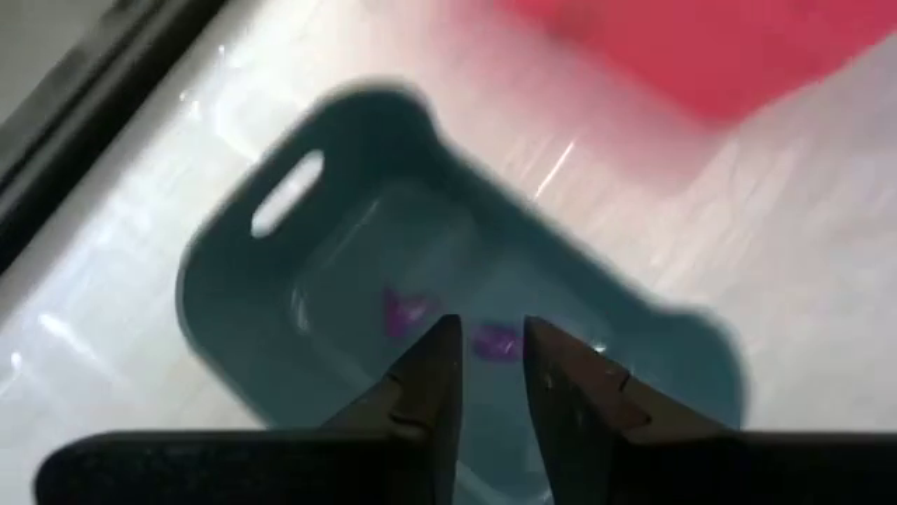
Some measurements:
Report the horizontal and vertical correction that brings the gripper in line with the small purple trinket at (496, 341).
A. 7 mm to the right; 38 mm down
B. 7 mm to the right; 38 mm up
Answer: A
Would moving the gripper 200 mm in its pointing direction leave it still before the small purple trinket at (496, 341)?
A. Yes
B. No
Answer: B
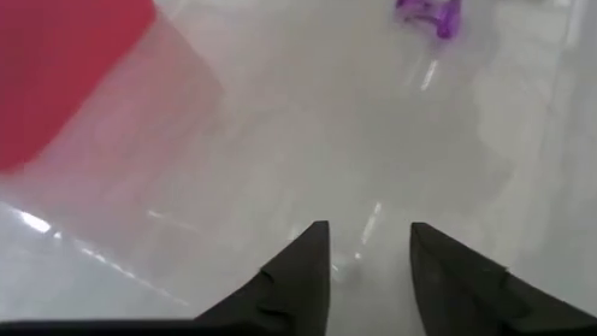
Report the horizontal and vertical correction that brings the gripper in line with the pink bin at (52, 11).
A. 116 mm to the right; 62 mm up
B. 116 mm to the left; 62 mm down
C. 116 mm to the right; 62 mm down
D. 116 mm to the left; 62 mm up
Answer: D
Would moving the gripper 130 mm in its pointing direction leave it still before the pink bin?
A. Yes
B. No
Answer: B
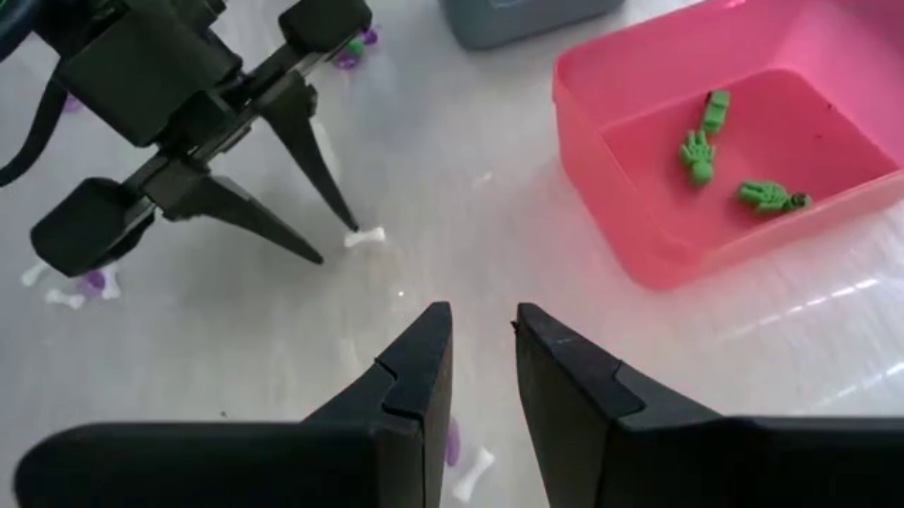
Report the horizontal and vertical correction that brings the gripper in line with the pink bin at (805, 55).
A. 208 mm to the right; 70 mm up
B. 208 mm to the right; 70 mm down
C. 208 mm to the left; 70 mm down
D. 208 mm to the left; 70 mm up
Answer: A
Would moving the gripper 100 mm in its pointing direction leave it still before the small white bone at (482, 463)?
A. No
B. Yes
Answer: A
